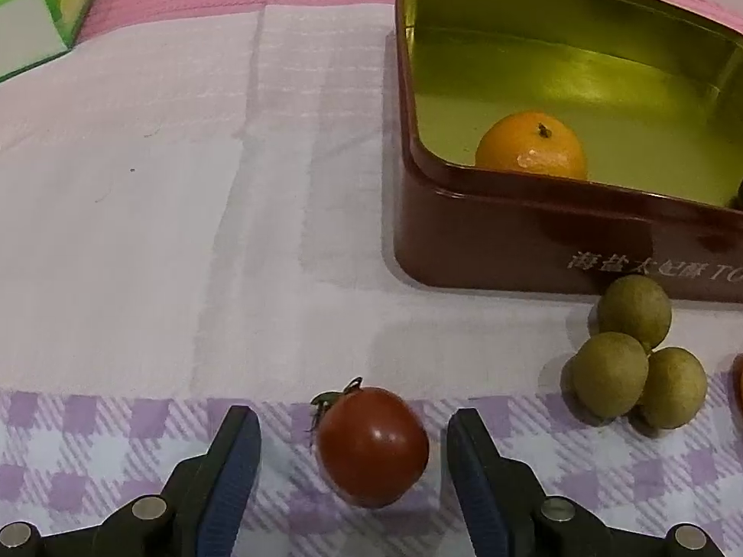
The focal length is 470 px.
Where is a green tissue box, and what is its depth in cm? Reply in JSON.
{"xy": [27, 11], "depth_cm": 21.4}
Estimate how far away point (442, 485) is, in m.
0.12
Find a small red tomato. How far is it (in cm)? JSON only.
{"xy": [371, 442], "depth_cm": 10.5}
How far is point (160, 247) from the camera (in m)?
0.16
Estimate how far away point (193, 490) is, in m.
0.08
